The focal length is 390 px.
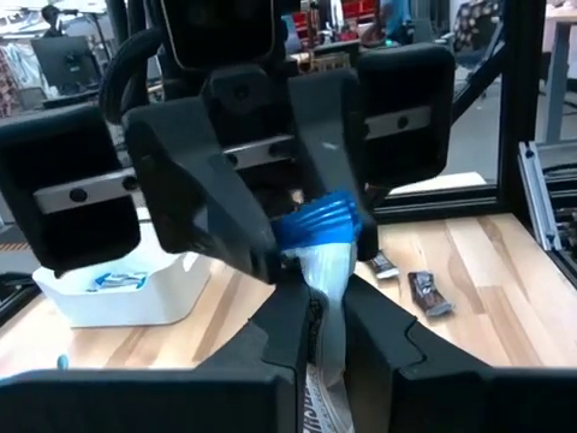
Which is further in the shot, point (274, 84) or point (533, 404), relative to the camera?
point (274, 84)

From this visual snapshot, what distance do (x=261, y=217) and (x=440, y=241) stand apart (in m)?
0.487

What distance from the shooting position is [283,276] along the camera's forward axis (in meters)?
0.100

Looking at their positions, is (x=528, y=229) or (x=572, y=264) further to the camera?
(x=528, y=229)

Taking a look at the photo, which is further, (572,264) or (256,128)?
(572,264)

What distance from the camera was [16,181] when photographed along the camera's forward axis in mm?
138

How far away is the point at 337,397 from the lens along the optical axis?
3.55 inches

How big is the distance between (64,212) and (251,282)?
38.6 cm

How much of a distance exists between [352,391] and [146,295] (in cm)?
40.7

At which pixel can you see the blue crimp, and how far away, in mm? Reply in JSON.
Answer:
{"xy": [320, 225], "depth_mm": 95}

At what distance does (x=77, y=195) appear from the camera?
0.490 ft

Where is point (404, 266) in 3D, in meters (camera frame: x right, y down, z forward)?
(0.149, 0.064, 0.501)

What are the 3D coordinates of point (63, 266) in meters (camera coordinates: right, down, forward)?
(-0.093, 0.021, 0.158)

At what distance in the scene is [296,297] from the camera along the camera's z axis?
87mm

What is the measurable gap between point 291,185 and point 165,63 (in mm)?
76

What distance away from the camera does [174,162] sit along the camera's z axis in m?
0.128

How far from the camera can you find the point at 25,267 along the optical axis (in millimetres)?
2738

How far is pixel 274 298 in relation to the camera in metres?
0.086
